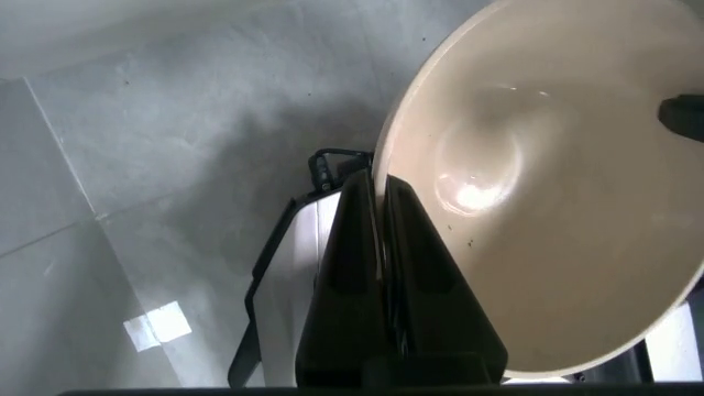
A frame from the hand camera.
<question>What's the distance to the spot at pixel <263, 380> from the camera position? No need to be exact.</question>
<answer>51 cm</answer>
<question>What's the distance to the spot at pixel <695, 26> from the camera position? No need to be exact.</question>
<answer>11 cm</answer>
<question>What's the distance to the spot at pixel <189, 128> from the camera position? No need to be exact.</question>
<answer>62 cm</answer>
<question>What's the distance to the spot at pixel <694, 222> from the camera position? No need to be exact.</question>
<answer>14 cm</answer>
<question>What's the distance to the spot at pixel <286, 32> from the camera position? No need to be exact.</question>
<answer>61 cm</answer>
